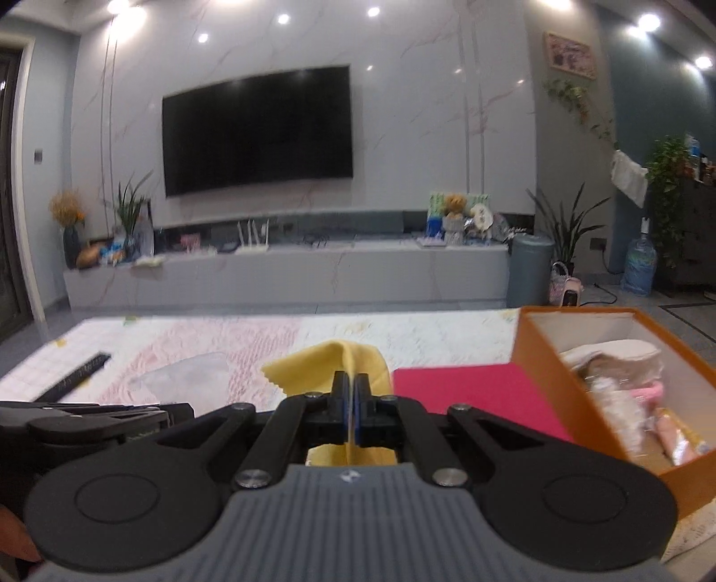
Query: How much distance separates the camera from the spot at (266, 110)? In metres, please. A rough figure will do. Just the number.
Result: 1.6
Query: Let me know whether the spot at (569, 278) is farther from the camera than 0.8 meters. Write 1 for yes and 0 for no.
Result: 1
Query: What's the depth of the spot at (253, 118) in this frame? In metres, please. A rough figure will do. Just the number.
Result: 1.6
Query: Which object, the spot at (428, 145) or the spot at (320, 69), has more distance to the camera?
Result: spot at (428, 145)
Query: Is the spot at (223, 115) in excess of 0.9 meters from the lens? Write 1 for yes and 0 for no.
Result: 1
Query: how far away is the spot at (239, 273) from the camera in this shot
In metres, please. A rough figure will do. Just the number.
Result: 1.8
